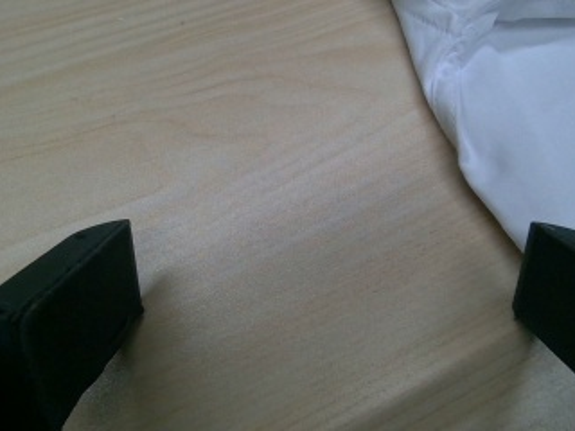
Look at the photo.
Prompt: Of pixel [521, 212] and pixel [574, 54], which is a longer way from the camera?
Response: pixel [574, 54]

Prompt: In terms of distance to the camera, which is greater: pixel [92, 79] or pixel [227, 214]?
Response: pixel [92, 79]

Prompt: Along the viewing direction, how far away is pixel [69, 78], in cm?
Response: 13.1 centimetres

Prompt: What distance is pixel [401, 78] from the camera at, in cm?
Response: 13.0 centimetres

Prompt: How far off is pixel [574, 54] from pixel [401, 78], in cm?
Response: 6.0 centimetres

